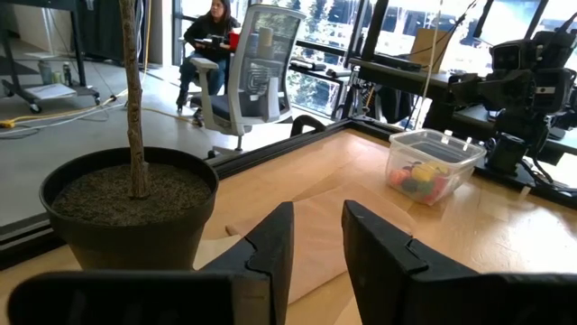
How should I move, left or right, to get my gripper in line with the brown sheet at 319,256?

Right.

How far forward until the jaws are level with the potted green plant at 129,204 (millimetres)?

101 mm.

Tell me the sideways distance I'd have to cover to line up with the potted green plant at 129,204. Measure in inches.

Left: 5.3 in.

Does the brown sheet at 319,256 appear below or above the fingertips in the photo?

Below.

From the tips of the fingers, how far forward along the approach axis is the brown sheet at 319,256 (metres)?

0.163 m.

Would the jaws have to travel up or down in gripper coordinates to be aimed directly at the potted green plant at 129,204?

Down.

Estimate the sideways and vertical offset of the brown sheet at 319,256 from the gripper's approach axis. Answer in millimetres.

Right: 20 mm; down: 143 mm.

